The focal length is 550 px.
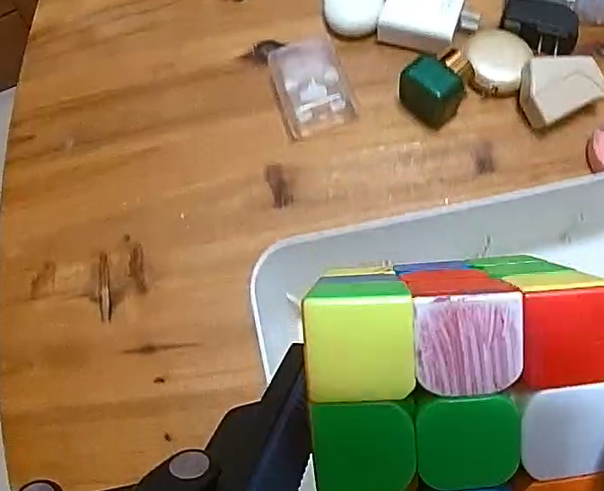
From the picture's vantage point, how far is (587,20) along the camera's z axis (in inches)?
14.21

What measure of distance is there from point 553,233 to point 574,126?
0.094m

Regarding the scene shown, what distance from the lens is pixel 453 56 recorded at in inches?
13.52

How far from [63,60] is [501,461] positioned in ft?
1.514

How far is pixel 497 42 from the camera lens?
0.353 m

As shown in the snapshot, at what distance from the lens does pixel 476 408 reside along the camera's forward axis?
8.4 cm

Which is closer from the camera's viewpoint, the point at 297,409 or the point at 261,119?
the point at 297,409

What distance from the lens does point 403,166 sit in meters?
0.351

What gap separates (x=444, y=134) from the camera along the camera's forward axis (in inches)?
13.94

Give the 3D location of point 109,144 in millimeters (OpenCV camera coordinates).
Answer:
(-146, -71, 391)

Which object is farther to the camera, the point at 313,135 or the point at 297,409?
the point at 313,135

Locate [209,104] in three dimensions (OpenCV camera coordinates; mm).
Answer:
(-70, -99, 388)

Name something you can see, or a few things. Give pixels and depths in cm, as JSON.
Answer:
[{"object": "white puck", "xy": [350, 6], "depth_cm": 37.4}, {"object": "wooden table", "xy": [161, 116], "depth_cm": 39.1}, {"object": "multicoloured puzzle cube", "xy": [457, 405], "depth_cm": 8.4}]

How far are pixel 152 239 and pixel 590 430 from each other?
1.048ft

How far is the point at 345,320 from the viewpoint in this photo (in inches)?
3.42

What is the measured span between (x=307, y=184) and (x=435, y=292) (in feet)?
0.900

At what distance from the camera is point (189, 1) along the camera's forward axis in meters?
0.426

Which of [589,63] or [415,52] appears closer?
[589,63]
